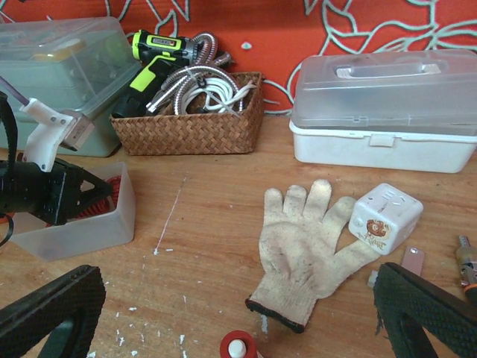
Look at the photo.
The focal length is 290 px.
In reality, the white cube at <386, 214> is 7.5 centimetres wide.
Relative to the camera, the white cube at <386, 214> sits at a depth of 32.2 centimetres.
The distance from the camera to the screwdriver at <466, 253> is 32.3 centimetres.
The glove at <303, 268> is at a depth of 33.9 centimetres.
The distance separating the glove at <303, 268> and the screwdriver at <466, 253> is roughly 18.2 centimetres.
